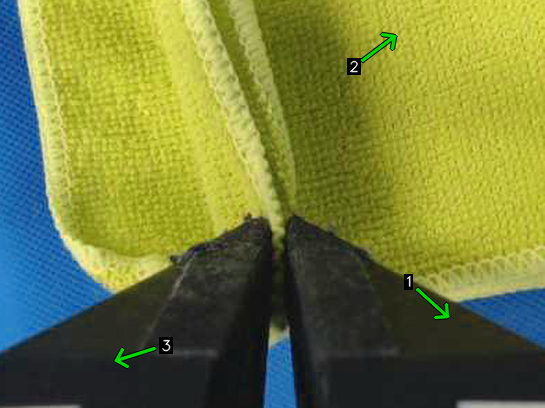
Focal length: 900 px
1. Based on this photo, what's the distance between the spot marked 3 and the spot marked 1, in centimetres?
3.7 cm
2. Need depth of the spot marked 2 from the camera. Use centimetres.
18.3 cm
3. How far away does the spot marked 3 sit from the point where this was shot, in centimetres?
8.5 cm
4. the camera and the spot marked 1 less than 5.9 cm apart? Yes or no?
no
